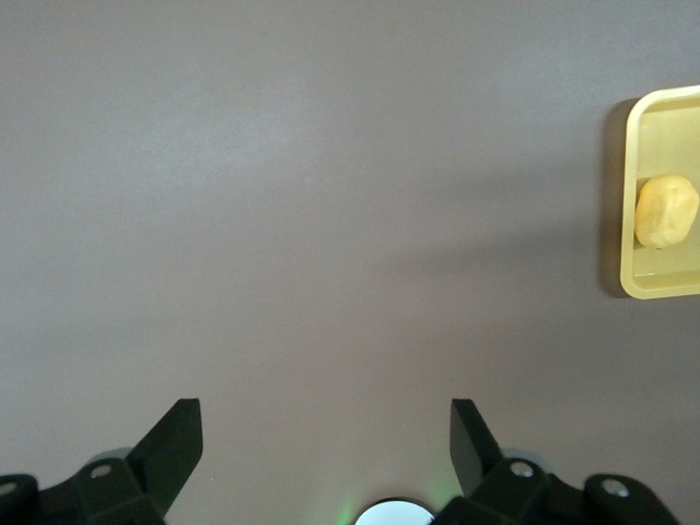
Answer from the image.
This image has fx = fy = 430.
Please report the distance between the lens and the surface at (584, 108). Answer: In camera coordinates, the surface at (584, 108) has a depth of 0.523 meters.
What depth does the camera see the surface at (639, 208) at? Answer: The distance between the lens and the surface at (639, 208) is 0.539 meters.
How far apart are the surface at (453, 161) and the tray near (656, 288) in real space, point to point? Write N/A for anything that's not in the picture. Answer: A string stretched from the surface at (453, 161) to the tray near (656, 288) would measure 0.321 meters.
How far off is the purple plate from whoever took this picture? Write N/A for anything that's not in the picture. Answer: N/A
